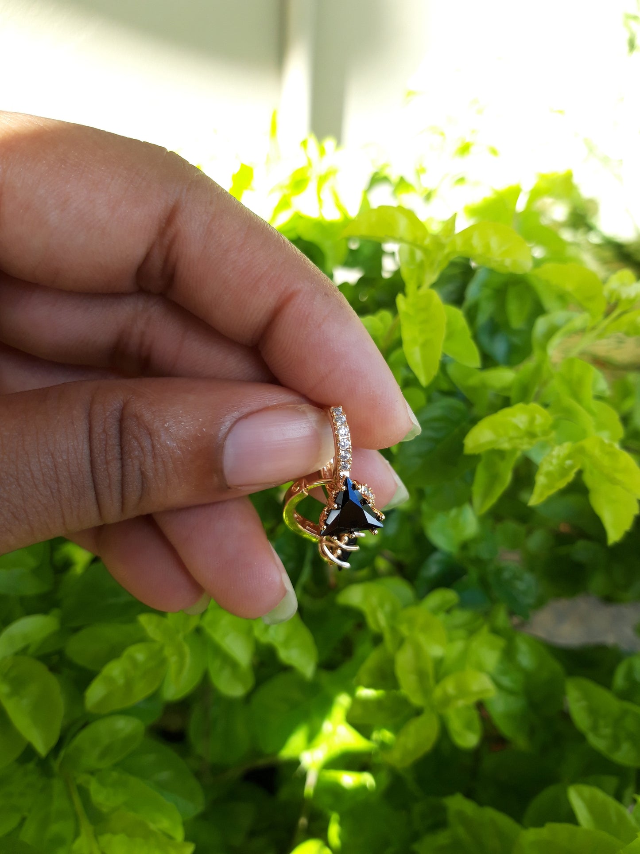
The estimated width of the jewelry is 0.012 m.
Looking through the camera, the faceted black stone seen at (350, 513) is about 0.110 m away.
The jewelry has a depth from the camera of 0.111 m.
